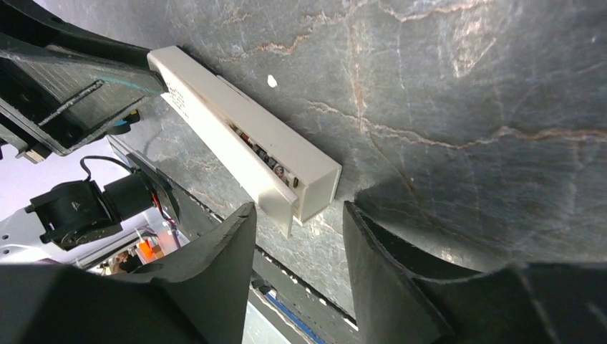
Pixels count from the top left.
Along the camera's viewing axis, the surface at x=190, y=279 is 6 cm out.
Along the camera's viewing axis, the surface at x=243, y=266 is 11 cm out.
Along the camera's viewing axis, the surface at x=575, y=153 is 8 cm out.
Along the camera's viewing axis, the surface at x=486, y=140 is 9 cm out.
